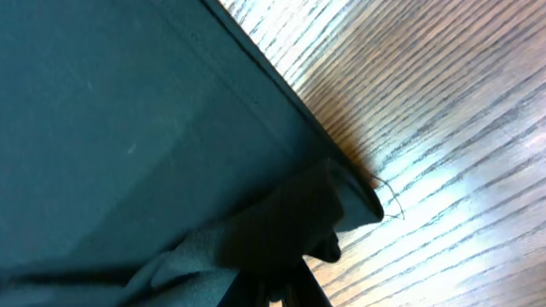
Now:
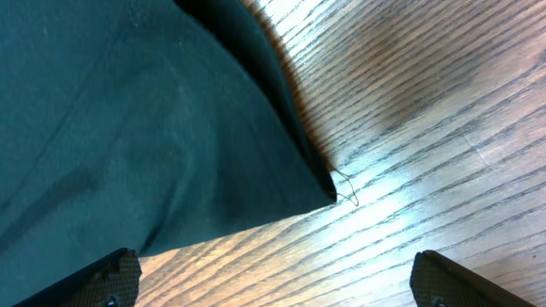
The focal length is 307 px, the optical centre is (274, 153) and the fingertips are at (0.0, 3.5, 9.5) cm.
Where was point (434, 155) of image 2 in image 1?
[473, 151]
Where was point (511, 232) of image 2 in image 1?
out of view
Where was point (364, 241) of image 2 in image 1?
[411, 245]
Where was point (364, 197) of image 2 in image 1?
[405, 201]
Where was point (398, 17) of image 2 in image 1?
[413, 19]
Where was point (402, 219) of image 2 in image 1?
[448, 220]
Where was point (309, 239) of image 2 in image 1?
[353, 248]
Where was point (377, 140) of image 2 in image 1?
[410, 143]
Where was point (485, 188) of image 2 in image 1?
[535, 179]
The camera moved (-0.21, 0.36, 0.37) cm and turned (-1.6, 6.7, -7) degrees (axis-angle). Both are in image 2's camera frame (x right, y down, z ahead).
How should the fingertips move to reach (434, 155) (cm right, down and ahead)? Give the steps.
Same point in image 1: (473, 151)
Lens distortion: small, but the shift is too small to rely on once the turn is undone
Depth ≈ 13.1 cm
Right of the camera = (x − centre x) × depth ÷ focal length = (434 − 274) × 13.1 ÷ 307 = 6.8 cm
Down from the camera = (y − centre y) × depth ÷ focal length = (155 − 153) × 13.1 ÷ 307 = 0.1 cm
From the fingertips = (right, down, depth) − fingertips = (6.8, 0.1, 13.1) − (0.0, 3.5, 9.5) = (6.8, -3.4, 3.6) cm
Between the fingers? no
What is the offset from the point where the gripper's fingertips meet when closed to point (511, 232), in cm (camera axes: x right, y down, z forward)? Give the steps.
Same point in image 1: out of view, so can't triangulate
Depth ≈ 13.9 cm
Right of the camera ≈ 10.9 cm
Down from the camera ≈ 3.6 cm
From the fingertips = (right, down, depth) − fingertips = (10.9, 3.6, 13.9) − (0.0, 3.5, 9.5) = (10.9, 0.1, 4.4) cm
Between the fingers? no
